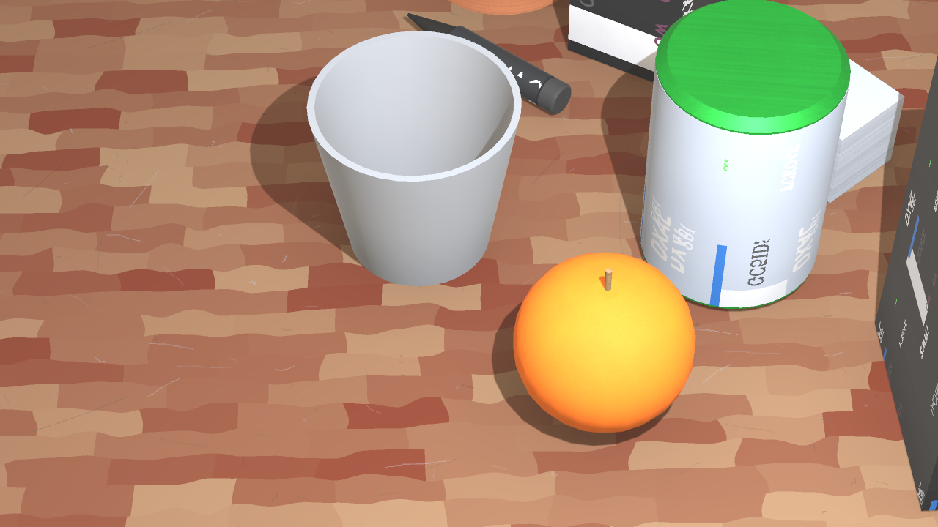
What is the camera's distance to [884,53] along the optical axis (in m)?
0.898

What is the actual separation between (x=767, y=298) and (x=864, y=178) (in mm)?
90

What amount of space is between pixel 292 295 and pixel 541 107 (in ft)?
0.491

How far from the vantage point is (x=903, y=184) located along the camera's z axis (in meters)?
0.843

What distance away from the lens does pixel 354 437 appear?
2.486 ft

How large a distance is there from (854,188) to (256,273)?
0.854 ft

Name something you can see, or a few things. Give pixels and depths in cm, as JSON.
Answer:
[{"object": "can", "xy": [741, 151], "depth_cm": 72.4}]

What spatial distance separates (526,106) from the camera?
87.7 centimetres

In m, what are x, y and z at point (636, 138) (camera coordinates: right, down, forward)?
(0.074, -0.056, 0.863)

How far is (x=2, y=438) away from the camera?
0.759m

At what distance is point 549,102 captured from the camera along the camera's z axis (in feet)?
2.834

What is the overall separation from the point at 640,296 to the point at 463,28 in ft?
0.712

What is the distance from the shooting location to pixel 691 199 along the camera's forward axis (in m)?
0.754

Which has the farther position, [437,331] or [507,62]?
[507,62]

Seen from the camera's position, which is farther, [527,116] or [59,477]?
[527,116]

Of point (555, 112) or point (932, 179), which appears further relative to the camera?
point (555, 112)

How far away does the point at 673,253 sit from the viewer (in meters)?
0.784

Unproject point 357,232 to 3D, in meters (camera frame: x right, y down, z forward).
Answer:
(-0.046, -0.013, 0.791)
